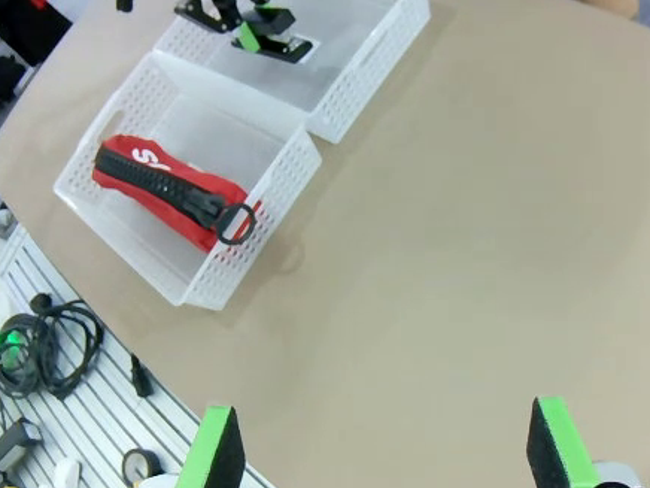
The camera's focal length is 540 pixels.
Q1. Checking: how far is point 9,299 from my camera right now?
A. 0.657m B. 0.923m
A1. B

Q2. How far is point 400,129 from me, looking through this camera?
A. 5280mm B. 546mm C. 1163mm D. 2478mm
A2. B

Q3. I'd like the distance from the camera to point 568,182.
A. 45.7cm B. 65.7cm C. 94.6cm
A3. A

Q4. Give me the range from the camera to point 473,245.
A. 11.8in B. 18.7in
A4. B

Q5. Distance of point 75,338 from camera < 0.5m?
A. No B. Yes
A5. A

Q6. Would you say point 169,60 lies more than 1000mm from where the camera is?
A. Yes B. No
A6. B

